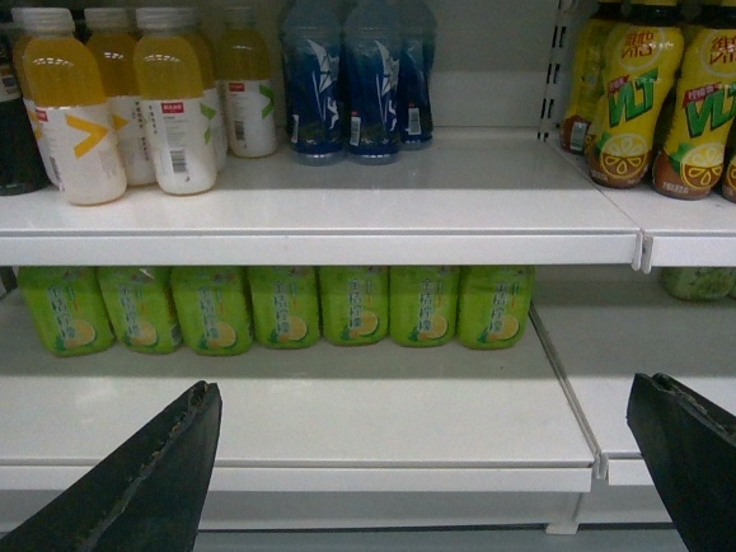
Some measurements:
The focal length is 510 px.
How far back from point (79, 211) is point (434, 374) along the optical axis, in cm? 15.9 cm.
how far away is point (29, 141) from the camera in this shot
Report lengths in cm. 56.2 cm.
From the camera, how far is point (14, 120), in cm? 54.6 cm.
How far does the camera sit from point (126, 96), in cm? 53.9 cm.
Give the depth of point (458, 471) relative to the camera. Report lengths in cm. 56.6 cm.
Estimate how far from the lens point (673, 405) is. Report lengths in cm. 8.7 cm.
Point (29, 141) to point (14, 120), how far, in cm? 2.5 cm.
